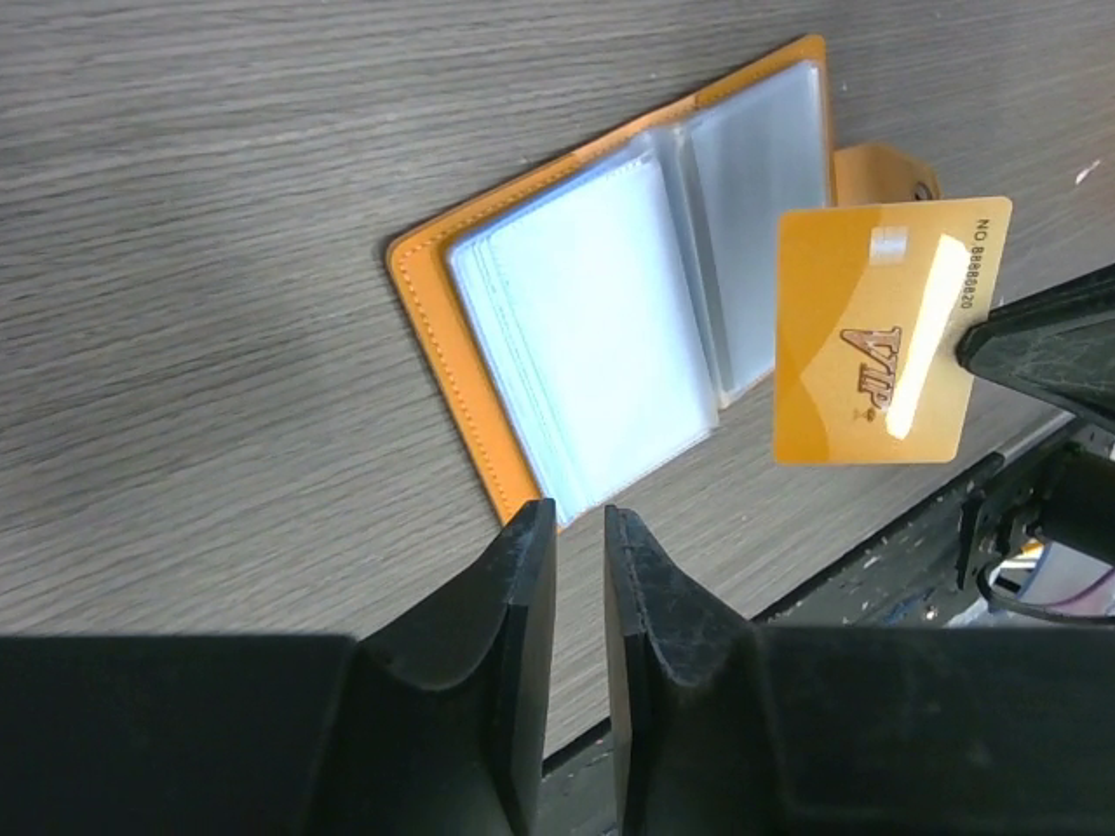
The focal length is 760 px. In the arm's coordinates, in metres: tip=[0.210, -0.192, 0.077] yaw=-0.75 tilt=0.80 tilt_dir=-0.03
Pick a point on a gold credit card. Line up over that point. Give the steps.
Gold credit card: pixel (889, 333)
Spot straight below the gripper: (423, 416)
Error right in the picture ≈ 0.101 m
Error up in the picture ≈ 0.021 m
Picture right, in the arm's axes = (cos(yaw), sin(yaw)) = (cos(-0.75), sin(-0.75)) = (0.732, -0.682)
Picture up, in the arm's axes = (-sin(yaw), cos(yaw)) = (0.682, 0.732)
Move = error right × picture right + error up × picture up = 0.101 × (0.732, -0.682) + 0.021 × (0.682, 0.732) = (0.088, -0.054) m
Goal = tip + move = (0.210, -0.192) + (0.088, -0.054) = (0.298, -0.246) m
Length of the move = √(0.088² + (-0.054)²) = 0.103 m
Already lined up (within 0.02 m)? 0.103 ≥ 0.02, so no
